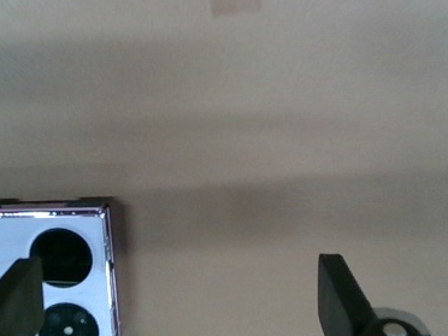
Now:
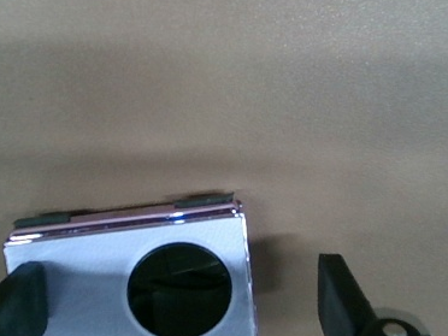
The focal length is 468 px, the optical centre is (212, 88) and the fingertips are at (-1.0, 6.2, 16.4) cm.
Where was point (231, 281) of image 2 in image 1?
[92, 254]
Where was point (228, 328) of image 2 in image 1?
[90, 283]
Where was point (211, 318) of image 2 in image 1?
[79, 276]
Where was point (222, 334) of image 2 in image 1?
[86, 287]
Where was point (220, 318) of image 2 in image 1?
[85, 277]
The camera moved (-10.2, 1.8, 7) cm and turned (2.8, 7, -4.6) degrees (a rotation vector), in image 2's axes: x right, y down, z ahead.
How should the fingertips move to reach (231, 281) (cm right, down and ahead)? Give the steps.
Same point in image 1: (92, 254)
Lens distortion: small
Without the rotation = (92, 254) rotated by (-2.8, -7, 4.6) degrees = (11, 275)
Disparity in x = 11 - 231 = -220 px
Pixels from centre = 11 - 212 = -201 px
Depth = (focal length × move right - pixels from centre × move ahead) / disparity = (468 × (-10.2) - (-201) × 7) / (-220) = (-4773.6 - (-1407)) / (-220) = -3366.6 / (-220) = 15.3 cm
Right of the camera = (x - centre x) × depth / focal length = (231 - 212) × 15.3 / 468 = 0.6 cm
Down from the camera = (y - centre y) × depth / focal length = (281 - 88) × 15.3 / 468 = 6.3 cm
Offset = (right, down, depth) - fingertips = (0.6, 6.3, 15.3) - (-1.0, 6.2, 16.4) = (1.6, 0.1, -1.1) cm
Is that point where the fingertips would close? yes
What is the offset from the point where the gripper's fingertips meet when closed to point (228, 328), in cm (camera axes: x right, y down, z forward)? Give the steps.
Same point in image 1: (90, 283)
Lens distortion: small
Without the rotation = (90, 283) rotated by (-2.8, -7, 4.6) degrees = (6, 306)
Disparity in x = 6 - 228 = -222 px
Pixels from centre = 6 - 212 = -206 px
Depth = (focal length × move right - pixels from centre × move ahead) / disparity = (468 × (-10.2) - (-206) × 7) / (-222) = (-4773.6 - (-1442)) / (-222) = -3331.6 / (-222) = 15.0 cm
Right of the camera = (x - centre x) × depth / focal length = (228 - 212) × 15.0 / 468 = 0.5 cm
Down from the camera = (y - centre y) × depth / focal length = (328 - 88) × 15.0 / 468 = 7.7 cm
Offset = (right, down, depth) - fingertips = (0.5, 7.7, 15.0) - (-1.0, 6.2, 16.4) = (1.5, 1.5, -1.4) cm
Is that point where the fingertips would close? maybe
